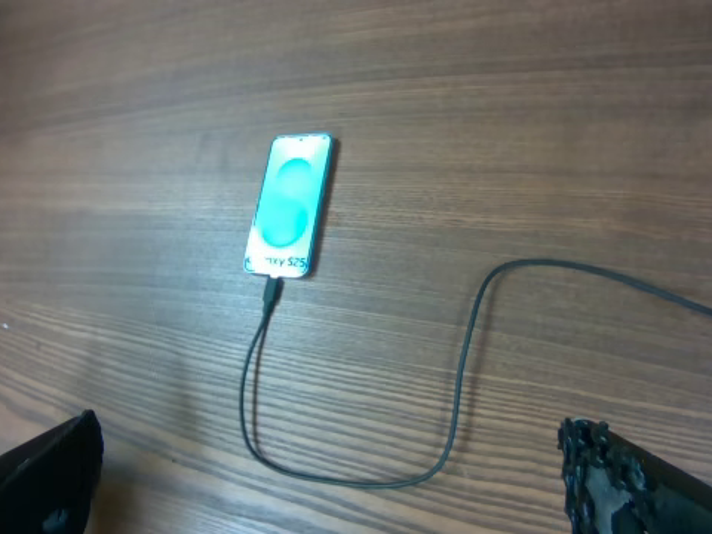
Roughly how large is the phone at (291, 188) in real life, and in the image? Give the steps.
Actual span: about 14.7 cm
Edge pixels: (274, 275), (303, 134)
Span in the image = sqrt((303 - 274)^2 + (275 - 134)^2) = 144 px
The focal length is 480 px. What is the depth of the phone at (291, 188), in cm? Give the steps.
Depth = focal length * actual span / span in the image = 480 * 14.7 / 144 = 49.0 cm
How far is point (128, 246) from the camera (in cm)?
53.7
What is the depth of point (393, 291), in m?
0.411
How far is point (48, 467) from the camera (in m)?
0.077
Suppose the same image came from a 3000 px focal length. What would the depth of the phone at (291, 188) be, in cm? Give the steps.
Depth = focal length * actual span / span in the image = 3000 * 14.7 / 144 = 306.2 cm
